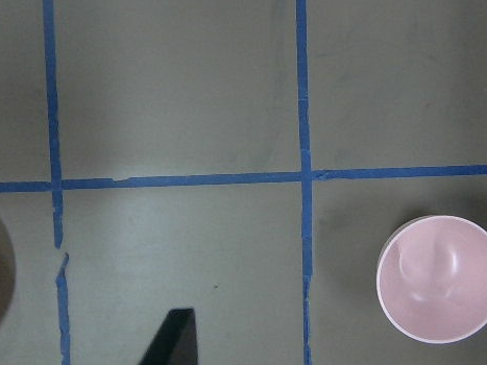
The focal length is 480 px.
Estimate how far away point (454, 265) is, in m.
0.485
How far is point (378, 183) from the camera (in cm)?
48.6
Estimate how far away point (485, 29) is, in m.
0.479
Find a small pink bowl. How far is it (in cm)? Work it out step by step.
Position in the image: (442, 270)
Endpoints: (441, 216), (441, 342)
Apparent span = 342 - 216 = 126 px
Physical span ~ 11.7 cm
Distance from the camera = focal length * physical span / apparent span = 480 * 11.7 / 126 = 44.6 cm
